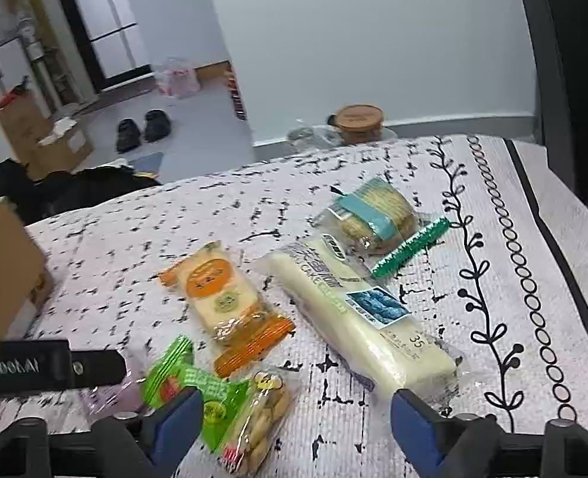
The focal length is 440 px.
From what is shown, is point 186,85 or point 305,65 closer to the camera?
point 305,65

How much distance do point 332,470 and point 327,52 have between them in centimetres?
123.7

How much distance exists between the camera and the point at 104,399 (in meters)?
0.22

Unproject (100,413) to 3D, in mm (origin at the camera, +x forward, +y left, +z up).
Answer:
(215, 109, -95)

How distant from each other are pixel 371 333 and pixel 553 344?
0.303 ft

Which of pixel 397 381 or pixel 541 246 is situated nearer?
pixel 397 381

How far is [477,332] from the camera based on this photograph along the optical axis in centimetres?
20.4

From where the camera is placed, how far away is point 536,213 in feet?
0.87

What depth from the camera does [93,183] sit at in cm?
114.2

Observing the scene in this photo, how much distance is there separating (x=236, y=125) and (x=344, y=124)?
2.265ft

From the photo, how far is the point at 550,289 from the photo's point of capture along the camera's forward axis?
21.1 cm

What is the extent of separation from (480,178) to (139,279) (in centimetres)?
26.6

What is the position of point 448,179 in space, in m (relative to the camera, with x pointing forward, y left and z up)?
(0.307, -0.112, 0.045)

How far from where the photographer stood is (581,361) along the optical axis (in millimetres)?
170

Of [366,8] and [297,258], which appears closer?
[297,258]

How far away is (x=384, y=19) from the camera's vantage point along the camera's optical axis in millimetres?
1136

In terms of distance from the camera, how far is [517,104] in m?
1.24
